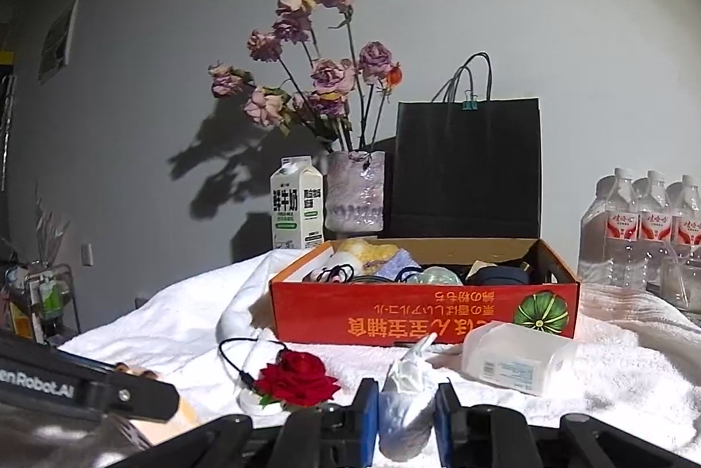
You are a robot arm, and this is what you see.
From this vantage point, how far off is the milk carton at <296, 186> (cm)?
71cm.
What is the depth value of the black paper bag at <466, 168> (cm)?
67cm.
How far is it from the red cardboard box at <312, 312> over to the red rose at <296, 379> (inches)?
6in.
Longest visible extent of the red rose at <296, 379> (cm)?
6cm.
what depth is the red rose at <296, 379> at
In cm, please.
31cm.
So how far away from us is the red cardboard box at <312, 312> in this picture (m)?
0.44m.
